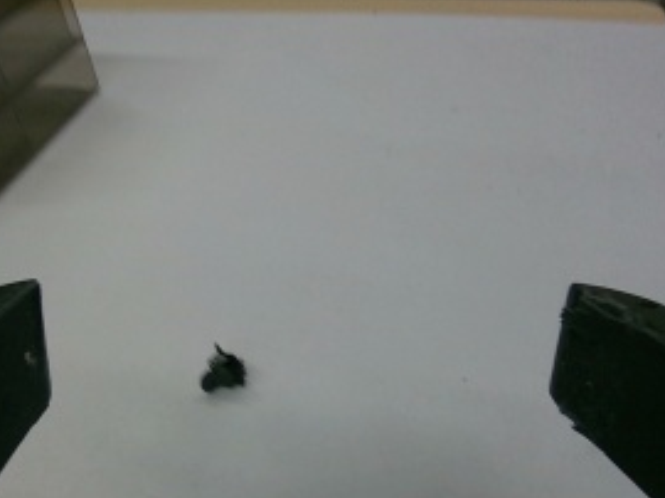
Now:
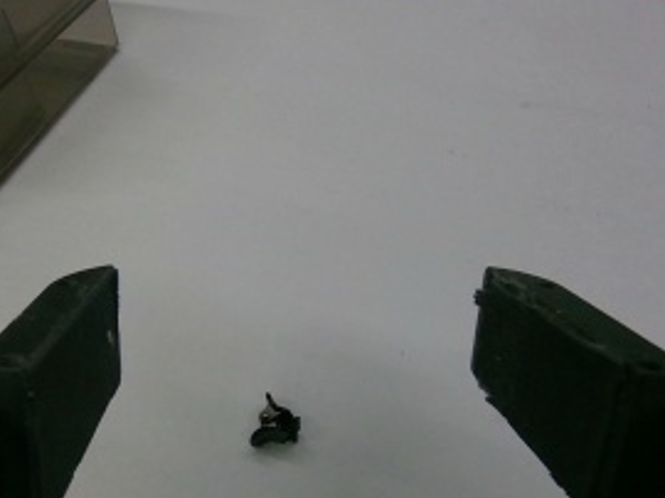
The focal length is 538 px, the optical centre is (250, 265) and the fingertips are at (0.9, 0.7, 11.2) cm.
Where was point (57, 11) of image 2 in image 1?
[43, 57]
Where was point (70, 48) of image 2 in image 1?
[54, 89]
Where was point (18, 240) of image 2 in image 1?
[6, 246]
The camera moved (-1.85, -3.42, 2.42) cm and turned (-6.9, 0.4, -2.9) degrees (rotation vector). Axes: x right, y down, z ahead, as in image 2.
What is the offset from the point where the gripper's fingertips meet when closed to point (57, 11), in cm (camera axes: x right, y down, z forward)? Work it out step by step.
Same point in image 1: (43, 57)
Lens distortion: small
Corrected for the turn = (43, 57) rotated by (6.9, -0.4, 2.9) degrees = (40, -33)
Parallax in y = -33 - 11 = -44 px
Pixels from centre = -33 - 265 = -298 px
Depth = (focal length * move down - pixels from centre * move ahead) / parallax = (538 * (-3.42) - (-298) * 2.42) / (-44) = (-1839.96 - (-721.16)) / (-44) = -1118.8 / (-44) = 25.4 cm
Right of the camera: about -9.2 cm
Down from the camera: about -12.2 cm
From the fingertips = (right, down, depth) - fingertips = (-9.2, -12.2, 25.4) - (0.9, 0.7, 11.2) = (-10.1, -12.9, 14.2) cm
Between the fingers? no
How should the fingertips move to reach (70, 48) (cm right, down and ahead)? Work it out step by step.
Same point in image 1: (54, 89)
Lens distortion: small
Corrected for the turn = (54, 89) rotated by (6.9, -0.4, 2.9) degrees = (51, 3)
Parallax in y = 3 - 48 = -45 px
Pixels from centre = 3 - 265 = -262 px
Depth = (focal length * move down - pixels from centre * move ahead) / parallax = (538 * (-3.42) - (-262) * 2.42) / (-45) = (-1839.96 - (-634.04)) / (-45) = -1205.92 / (-45) = 26.8 cm
Right of the camera: about -9.1 cm
Down from the camera: about -11.0 cm
From the fingertips = (right, down, depth) - fingertips = (-9.1, -11.0, 26.8) - (0.9, 0.7, 11.2) = (-10.0, -11.7, 15.6) cm
Between the fingers? no
